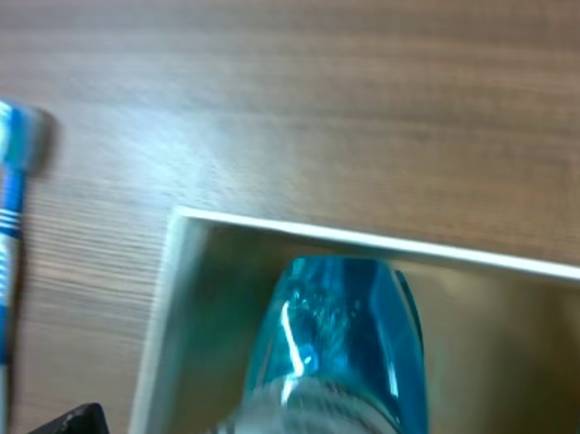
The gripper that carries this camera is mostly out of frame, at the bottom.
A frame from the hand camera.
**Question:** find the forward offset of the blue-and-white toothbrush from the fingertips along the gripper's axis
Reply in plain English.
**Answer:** 0.177 metres along the approach axis.

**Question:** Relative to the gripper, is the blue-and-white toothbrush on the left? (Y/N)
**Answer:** Y

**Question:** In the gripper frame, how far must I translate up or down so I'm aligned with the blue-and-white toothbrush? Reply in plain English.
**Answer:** 0.028 metres up.

